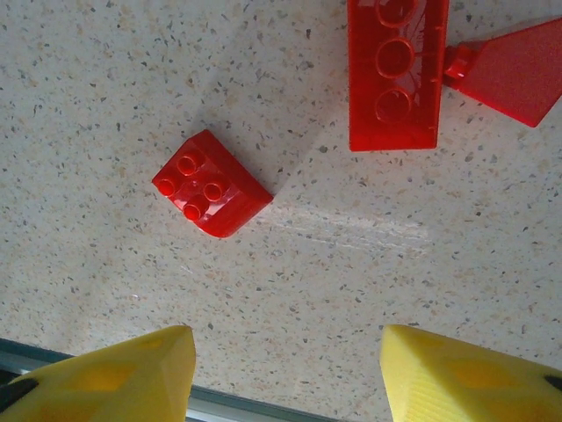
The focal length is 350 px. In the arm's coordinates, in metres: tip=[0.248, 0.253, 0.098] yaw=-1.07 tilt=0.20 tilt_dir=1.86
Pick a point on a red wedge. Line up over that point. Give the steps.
Red wedge: pixel (514, 70)
Where the gripper would land: (321, 213)
Error right in the picture ≈ 0.061 m
Error up in the picture ≈ 0.067 m
Picture right, in the arm's axes = (cos(yaw), sin(yaw)) = (cos(-1.07), sin(-1.07)) = (0.480, -0.877)
Picture up, in the arm's axes = (-sin(yaw), cos(yaw)) = (0.877, 0.480)
Move = error right * picture right + error up * picture up = 0.061 * (0.480, -0.877) + 0.067 * (0.877, 0.480) = (0.088, -0.021) m
Target = tip + move = (0.248, 0.253) + (0.088, -0.021) = (0.336, 0.232) m
Distance to move = sqrt(0.088^2 + (-0.021)^2) = 0.090 m
Lined up before the move (within 0.02 m)? 0.090 >= 0.02, so no
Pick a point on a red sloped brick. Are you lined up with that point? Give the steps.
Red sloped brick: pixel (211, 185)
Where the gripper would land: (321, 213)
Error right in the picture ≈ -0.047 m
Error up in the picture ≈ 0.020 m
Picture right, in the arm's axes = (cos(yaw), sin(yaw)) = (cos(-1.07), sin(-1.07)) = (0.480, -0.877)
Picture up, in the arm's axes = (-sin(yaw), cos(yaw)) = (0.877, 0.480)
Move = error right * picture right + error up * picture up = -0.047 * (0.480, -0.877) + 0.020 * (0.877, 0.480) = (-0.005, 0.051) m
Target = tip + move = (0.248, 0.253) + (-0.005, 0.051) = (0.243, 0.304) m
Distance to move = sqrt((-0.005)^2 + 0.051^2) = 0.051 m
Lined up (within 0.02 m)? 0.051 >= 0.02, so no
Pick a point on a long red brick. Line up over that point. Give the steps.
Long red brick: pixel (393, 75)
Where the gripper would land: (321, 213)
Error right in the picture ≈ 0.027 m
Error up in the picture ≈ 0.065 m
Picture right, in the arm's axes = (cos(yaw), sin(yaw)) = (cos(-1.07), sin(-1.07)) = (0.480, -0.877)
Picture up, in the arm's axes = (-sin(yaw), cos(yaw)) = (0.877, 0.480)
Move = error right * picture right + error up * picture up = 0.027 * (0.480, -0.877) + 0.065 * (0.877, 0.480) = (0.070, 0.008) m
Target = tip + move = (0.248, 0.253) + (0.070, 0.008) = (0.318, 0.261) m
Distance to move = sqrt(0.070^2 + 0.008^2) = 0.070 m
Lined up before the move (within 0.02 m)? 0.070 >= 0.02, so no
